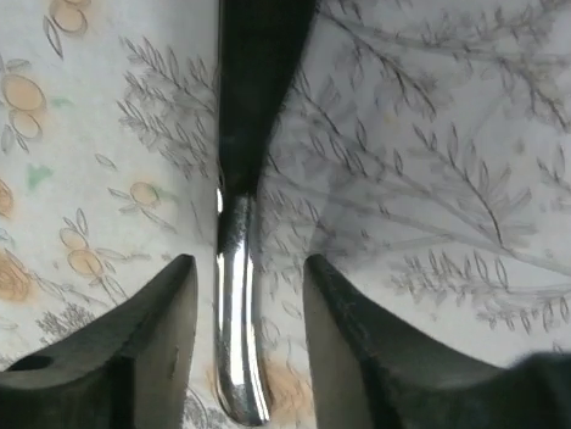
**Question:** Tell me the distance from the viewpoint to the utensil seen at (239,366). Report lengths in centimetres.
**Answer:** Estimated at 18.4 cm.

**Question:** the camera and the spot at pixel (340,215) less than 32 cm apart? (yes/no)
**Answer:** Yes

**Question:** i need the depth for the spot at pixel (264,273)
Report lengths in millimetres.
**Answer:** About 159 mm.

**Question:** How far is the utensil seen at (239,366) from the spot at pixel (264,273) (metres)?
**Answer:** Looks like 0.044 m.

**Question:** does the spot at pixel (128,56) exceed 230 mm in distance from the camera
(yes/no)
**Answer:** No

